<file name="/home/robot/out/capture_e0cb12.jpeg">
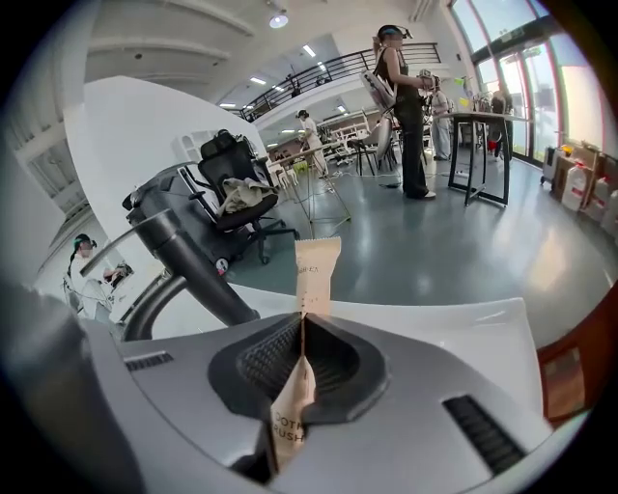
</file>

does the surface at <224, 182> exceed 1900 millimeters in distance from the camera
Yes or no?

no

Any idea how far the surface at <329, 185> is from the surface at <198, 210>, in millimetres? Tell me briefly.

It comes to 2034 millimeters.

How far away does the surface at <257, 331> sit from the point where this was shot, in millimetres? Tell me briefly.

Somewhere near 76 millimeters.

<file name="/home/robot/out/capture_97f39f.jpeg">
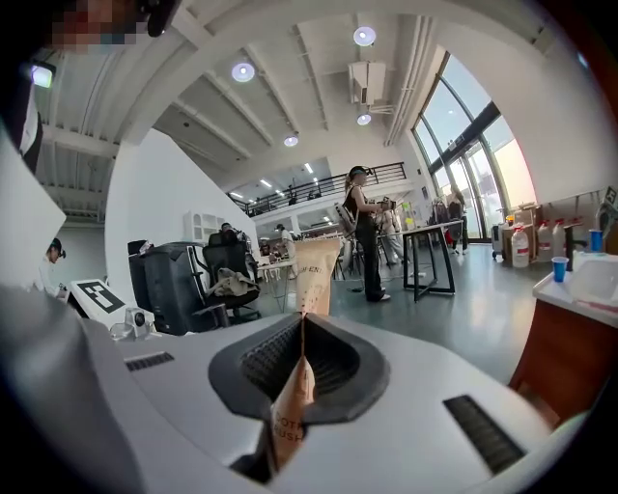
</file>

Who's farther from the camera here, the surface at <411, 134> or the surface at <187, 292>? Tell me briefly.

The surface at <411, 134> is the more distant one.

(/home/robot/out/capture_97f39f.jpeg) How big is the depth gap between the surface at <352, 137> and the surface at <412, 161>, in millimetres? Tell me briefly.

The surface at <352, 137> is farther by 1176 millimeters.

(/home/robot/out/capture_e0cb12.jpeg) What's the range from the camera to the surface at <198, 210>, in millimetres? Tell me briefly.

It's 1106 millimeters away.

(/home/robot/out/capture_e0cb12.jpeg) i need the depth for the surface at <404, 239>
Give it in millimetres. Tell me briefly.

Roughly 868 millimeters from the viewpoint.

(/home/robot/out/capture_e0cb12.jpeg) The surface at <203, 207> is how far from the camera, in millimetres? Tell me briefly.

That's 1143 millimeters.

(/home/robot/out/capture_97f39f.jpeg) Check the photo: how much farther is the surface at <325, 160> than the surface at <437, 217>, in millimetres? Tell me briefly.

By about 2616 millimeters.

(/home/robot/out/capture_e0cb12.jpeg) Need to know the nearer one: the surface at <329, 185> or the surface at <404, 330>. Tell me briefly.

The surface at <404, 330> is closer to the camera.

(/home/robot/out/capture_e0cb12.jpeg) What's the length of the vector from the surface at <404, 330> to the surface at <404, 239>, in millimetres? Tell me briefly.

That's roughly 937 millimeters.

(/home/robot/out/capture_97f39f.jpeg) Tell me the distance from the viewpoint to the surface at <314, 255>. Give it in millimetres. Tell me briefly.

Roughly 133 millimeters.

